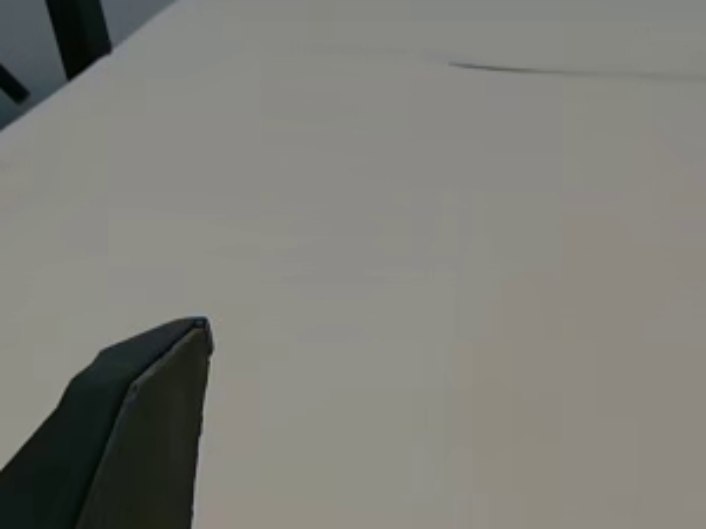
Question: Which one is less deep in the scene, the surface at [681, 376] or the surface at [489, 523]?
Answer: The surface at [489, 523]

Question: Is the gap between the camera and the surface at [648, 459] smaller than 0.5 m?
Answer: Yep

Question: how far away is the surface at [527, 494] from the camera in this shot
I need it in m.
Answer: Approximately 0.213 m

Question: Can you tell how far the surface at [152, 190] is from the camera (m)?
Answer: Approximately 0.365 m

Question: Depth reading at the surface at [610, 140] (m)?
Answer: Approximately 0.371 m

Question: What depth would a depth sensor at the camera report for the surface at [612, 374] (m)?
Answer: Approximately 0.248 m

